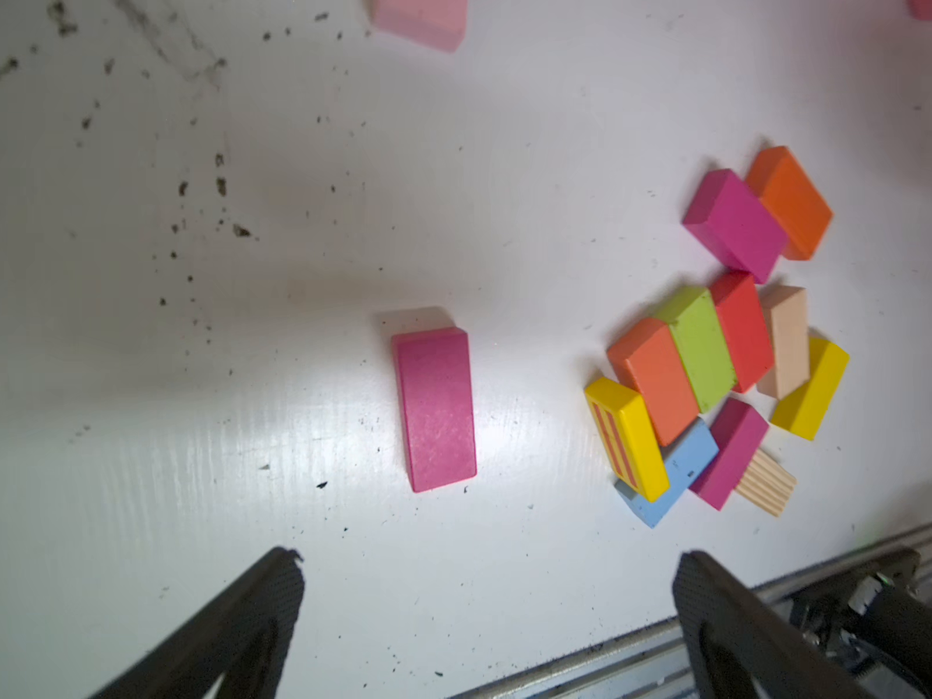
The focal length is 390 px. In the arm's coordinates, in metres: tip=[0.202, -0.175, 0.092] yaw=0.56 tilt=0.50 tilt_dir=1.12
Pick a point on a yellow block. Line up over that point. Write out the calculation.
Yellow block: pixel (618, 409)
Where the gripper would land: (420, 451)
Gap right in the image ≈ 0.088 m
Gap up in the image ≈ 0.007 m
Image right, in the arm's axes = (cos(yaw), sin(yaw)) = (cos(0.56), sin(0.56)) = (0.847, 0.531)
Image up, in the arm's axes = (-sin(yaw), cos(yaw)) = (-0.531, 0.847)
Move = gap right * image right + gap up * image up = 0.088 * (0.847, 0.531) + 0.007 * (-0.531, 0.847) = (0.071, 0.053) m
Target = tip + move = (0.202, -0.175) + (0.071, 0.053) = (0.273, -0.122) m
Distance to move = sqrt(0.071^2 + 0.053^2) = 0.089 m
Already lined up (within 0.02 m)? 0.089 >= 0.02, so no
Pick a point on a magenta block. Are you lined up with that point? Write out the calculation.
Magenta block: pixel (738, 430)
Where the gripper would land: (420, 451)
Gap right in the image ≈ 0.190 m
Gap up in the image ≈ -0.024 m, ignoring height (the point only appears above the landing spot because of the viewpoint)
Image right, in the arm's axes = (cos(yaw), sin(yaw)) = (cos(0.56), sin(0.56)) = (0.847, 0.531)
Image up, in the arm's axes = (-sin(yaw), cos(yaw)) = (-0.531, 0.847)
Move = gap right * image right + gap up * image up = 0.190 * (0.847, 0.531) + (-0.024) * (-0.531, 0.847) = (0.174, 0.081) m
Target = tip + move = (0.202, -0.175) + (0.174, 0.081) = (0.376, -0.094) m
Distance to move = sqrt(0.174^2 + 0.081^2) = 0.192 m
Lined up (within 0.02 m)? 0.192 >= 0.02, so no
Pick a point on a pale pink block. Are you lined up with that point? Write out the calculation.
Pale pink block: pixel (431, 32)
Where the gripper would land: (420, 451)
Gap right in the image ≈ 0.011 m
Gap up in the image ≈ 0.140 m
Image right, in the arm's axes = (cos(yaw), sin(yaw)) = (cos(0.56), sin(0.56)) = (0.847, 0.531)
Image up, in the arm's axes = (-sin(yaw), cos(yaw)) = (-0.531, 0.847)
Move = gap right * image right + gap up * image up = 0.011 * (0.847, 0.531) + 0.140 * (-0.531, 0.847) = (-0.065, 0.124) m
Target = tip + move = (0.202, -0.175) + (-0.065, 0.124) = (0.137, -0.051) m
Distance to move = sqrt((-0.065)^2 + 0.124^2) = 0.140 m
Lined up (within 0.02 m)? 0.140 >= 0.02, so no
